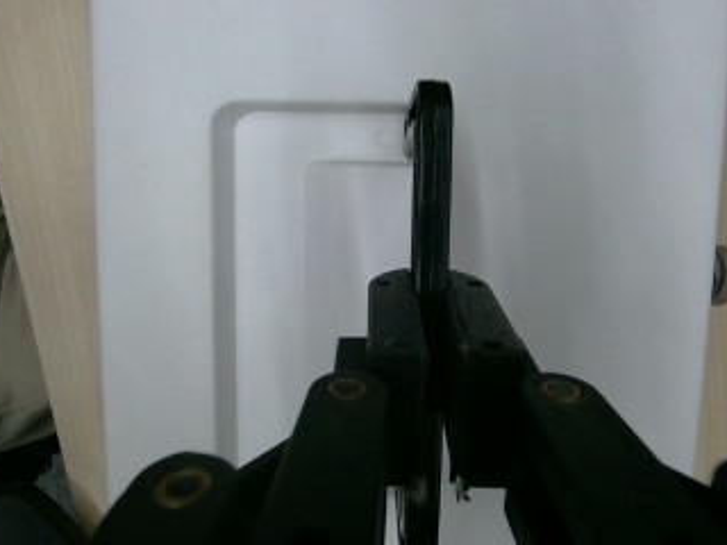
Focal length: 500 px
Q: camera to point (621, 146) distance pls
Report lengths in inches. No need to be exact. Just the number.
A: 5
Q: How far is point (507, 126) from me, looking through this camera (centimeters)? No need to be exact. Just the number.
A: 12
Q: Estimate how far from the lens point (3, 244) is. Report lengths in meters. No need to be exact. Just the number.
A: 0.42
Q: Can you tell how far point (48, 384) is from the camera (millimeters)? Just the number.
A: 336
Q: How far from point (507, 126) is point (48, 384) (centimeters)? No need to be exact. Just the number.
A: 35
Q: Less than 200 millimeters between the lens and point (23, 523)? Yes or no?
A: no
